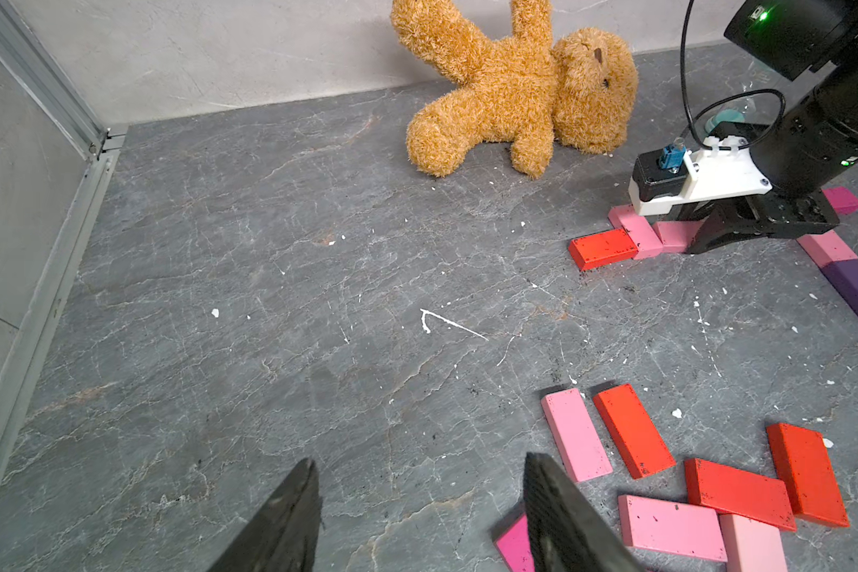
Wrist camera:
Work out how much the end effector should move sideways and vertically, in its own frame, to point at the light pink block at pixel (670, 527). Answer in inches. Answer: 6.4 to the right; 6.2 down
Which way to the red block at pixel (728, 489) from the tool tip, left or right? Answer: right
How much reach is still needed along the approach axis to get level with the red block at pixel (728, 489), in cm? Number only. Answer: 9.8
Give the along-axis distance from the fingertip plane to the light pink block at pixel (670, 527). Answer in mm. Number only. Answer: 80
